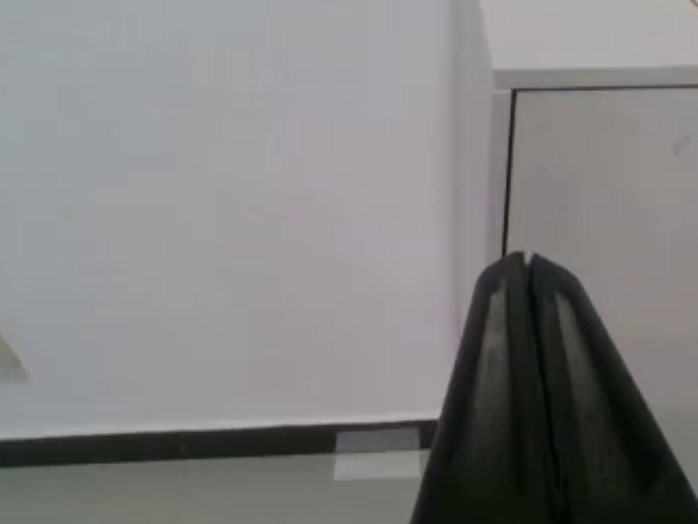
Q1. If you measured straight from the surface at (67, 311) to the surface at (421, 141) with a ruler, what would you get in cm? Format: JSON
A1. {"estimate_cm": 38.7}

Q2. What's the depth of the surface at (255, 117) in this frame in cm? Format: JSON
A2. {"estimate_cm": 57.0}

Q3. The surface at (194, 85) to the surface at (162, 290), how far in cm? Format: JSON
A3. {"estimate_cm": 22.2}

Q4. What is the distance between the camera and the surface at (421, 141) in cm? Format: JSON
A4. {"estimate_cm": 57.2}

Q5. Please estimate how far the surface at (22, 346) lies from the surface at (655, 197). Report lengths in cm. Format: JSON
A5. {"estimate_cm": 65.9}

Q6. What's the depth to the surface at (22, 346) in cm? Format: JSON
A6. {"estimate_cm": 75.9}

Q7. Camera distance of the surface at (67, 311) in cm? Format: JSON
A7. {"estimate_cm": 72.4}

Q8. What's the z-distance of the surface at (162, 290) from the camera in cm? Format: JSON
A8. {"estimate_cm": 69.9}

